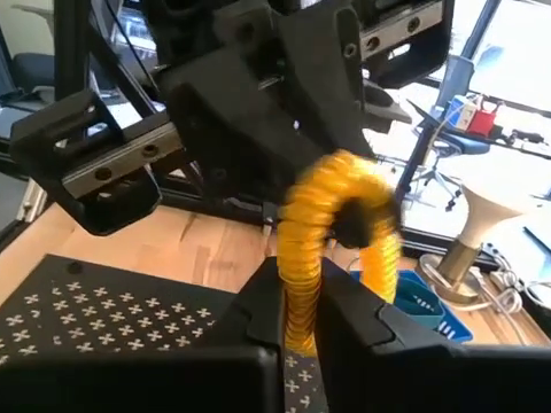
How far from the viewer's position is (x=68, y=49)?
0.478 m

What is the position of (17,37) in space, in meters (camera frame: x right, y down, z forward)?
(-1.765, -1.159, 2.474)

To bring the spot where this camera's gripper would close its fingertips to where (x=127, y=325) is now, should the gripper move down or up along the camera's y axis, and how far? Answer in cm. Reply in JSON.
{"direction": "down", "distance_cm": 4.9}

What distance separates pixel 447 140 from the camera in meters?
3.006

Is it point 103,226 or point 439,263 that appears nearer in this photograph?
point 103,226

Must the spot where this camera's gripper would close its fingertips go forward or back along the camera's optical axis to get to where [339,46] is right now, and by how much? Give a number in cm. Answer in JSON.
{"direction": "forward", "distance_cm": 2.4}

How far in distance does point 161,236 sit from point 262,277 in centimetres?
44.6

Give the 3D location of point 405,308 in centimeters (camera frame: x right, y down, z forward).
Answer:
(15.5, 12.1, 44.8)

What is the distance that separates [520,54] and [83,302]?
152.33 inches

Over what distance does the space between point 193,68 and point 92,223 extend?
83 mm

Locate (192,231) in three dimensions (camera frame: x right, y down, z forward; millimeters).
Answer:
(-121, 36, 540)

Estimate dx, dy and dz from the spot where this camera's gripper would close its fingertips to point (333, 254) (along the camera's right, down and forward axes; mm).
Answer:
(82, 56, 476)

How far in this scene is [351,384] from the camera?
0.217 ft

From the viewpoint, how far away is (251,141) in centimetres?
12.4

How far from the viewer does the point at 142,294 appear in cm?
23.1

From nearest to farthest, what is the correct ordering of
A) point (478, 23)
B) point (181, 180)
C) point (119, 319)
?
point (119, 319), point (181, 180), point (478, 23)

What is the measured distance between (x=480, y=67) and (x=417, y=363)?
12.531 ft

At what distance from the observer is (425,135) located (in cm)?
279.5

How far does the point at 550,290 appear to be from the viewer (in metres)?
0.591

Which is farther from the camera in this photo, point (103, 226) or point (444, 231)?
point (444, 231)

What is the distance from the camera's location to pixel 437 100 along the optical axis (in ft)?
10.412

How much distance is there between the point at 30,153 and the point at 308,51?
0.109 meters

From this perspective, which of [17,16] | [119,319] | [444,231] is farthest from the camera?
[17,16]

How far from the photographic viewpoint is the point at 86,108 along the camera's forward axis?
0.142 metres

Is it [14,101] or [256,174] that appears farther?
[14,101]

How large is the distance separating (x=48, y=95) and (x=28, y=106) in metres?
1.048

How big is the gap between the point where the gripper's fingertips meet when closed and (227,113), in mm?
59
